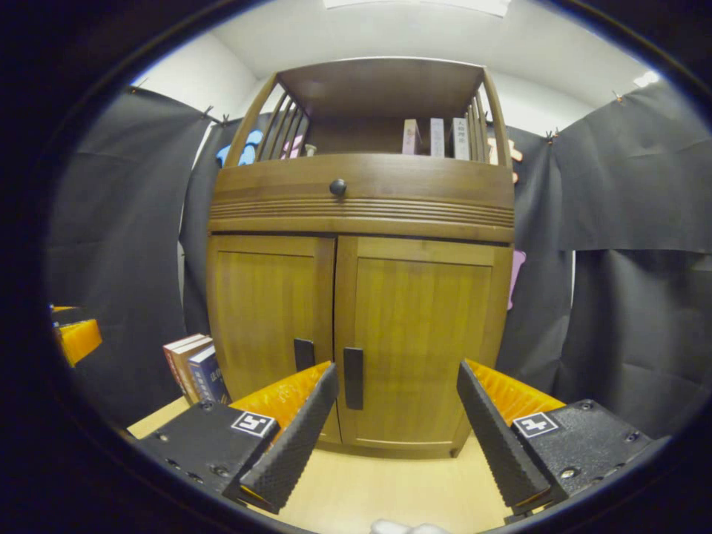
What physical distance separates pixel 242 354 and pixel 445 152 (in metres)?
0.829

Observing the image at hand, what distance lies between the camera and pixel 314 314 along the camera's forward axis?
0.374 meters

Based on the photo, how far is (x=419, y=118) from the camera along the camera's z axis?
755mm

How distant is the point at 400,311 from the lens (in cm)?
34.9

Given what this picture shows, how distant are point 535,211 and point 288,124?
1.132 m

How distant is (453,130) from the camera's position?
56.6 centimetres

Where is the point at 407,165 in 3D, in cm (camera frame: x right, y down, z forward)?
(7.6, -18.6, 34.4)

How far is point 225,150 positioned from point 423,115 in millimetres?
1046

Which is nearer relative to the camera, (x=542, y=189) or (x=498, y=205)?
(x=498, y=205)

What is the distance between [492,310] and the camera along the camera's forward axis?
0.318 m

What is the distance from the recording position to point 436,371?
1.122ft

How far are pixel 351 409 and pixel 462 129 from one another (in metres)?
0.846

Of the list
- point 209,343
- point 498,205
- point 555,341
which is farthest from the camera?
point 555,341

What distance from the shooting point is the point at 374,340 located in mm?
359

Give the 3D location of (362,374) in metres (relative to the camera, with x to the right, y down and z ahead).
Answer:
(0.004, 0.198, 0.350)

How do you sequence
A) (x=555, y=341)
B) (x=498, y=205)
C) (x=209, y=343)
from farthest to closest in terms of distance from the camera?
(x=555, y=341)
(x=209, y=343)
(x=498, y=205)

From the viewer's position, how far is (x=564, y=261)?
79.2 centimetres

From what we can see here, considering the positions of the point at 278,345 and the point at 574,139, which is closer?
the point at 278,345

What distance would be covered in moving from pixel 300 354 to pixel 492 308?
0.326 meters

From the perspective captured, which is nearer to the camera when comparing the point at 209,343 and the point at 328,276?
the point at 328,276

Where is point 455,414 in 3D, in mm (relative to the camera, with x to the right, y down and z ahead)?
(174, 323, 341)

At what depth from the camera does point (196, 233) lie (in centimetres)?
100.6

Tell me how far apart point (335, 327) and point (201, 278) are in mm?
915
